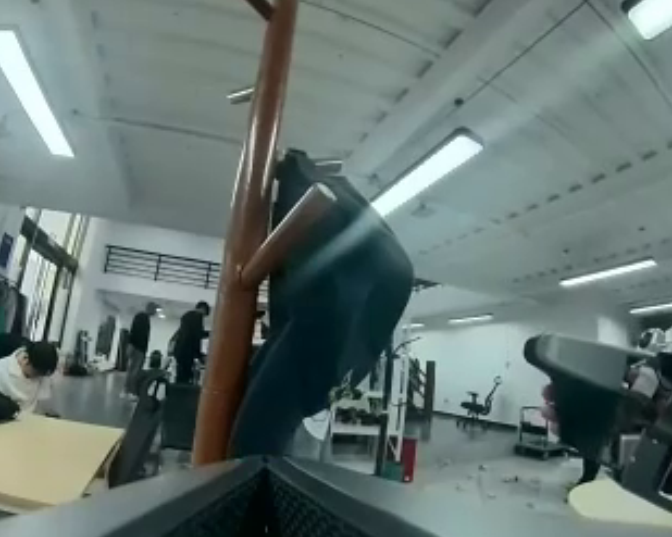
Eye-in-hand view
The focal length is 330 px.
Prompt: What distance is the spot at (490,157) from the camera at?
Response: Somewhere near 247.1 centimetres.

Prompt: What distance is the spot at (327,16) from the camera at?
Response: Somewhere near 145.4 centimetres.

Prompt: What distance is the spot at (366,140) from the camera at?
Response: Somewhere near 234.9 centimetres.

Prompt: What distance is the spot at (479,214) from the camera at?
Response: Somewhere near 332.4 centimetres.

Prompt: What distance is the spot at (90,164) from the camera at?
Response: Somewhere near 245.2 centimetres.

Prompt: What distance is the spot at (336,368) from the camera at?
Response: Somewhere near 23.4 centimetres.

